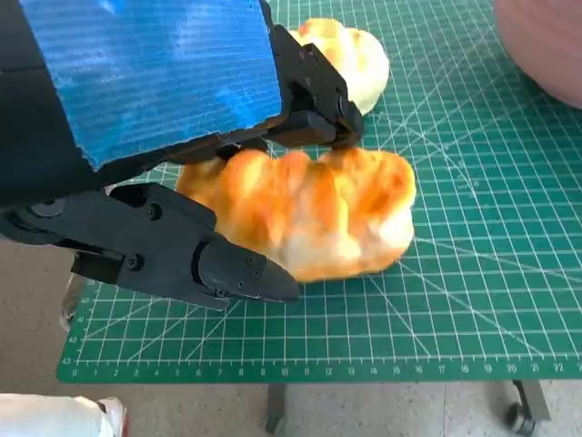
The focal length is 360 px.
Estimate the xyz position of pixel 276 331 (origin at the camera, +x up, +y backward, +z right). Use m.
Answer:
(-0.051, -0.163, -0.006)

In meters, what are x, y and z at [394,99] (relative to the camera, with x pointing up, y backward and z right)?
(0.084, -0.246, 0.072)

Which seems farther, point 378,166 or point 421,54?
point 421,54

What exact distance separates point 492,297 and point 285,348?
10.0cm

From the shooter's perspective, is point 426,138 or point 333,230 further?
point 426,138

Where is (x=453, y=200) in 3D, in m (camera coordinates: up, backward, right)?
(0.011, -0.198, 0.091)

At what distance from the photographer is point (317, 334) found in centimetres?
16.1

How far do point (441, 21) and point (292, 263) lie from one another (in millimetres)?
273

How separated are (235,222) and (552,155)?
0.647 ft

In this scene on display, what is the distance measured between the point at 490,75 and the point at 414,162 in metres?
0.11

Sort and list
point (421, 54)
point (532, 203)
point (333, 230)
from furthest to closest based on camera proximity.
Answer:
point (421, 54), point (532, 203), point (333, 230)

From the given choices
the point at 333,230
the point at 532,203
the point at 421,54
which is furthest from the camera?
the point at 421,54

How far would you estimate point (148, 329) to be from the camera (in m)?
0.17

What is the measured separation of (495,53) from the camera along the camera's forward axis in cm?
26.9

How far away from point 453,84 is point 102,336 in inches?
10.55

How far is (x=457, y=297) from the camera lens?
0.17 m

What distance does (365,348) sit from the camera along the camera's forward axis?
157 millimetres

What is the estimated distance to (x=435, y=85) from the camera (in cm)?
25.2

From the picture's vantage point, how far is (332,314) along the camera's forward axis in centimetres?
16.6

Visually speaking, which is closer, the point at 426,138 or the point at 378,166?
the point at 378,166

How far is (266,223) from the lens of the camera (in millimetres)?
136

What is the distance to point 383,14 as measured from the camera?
306 millimetres
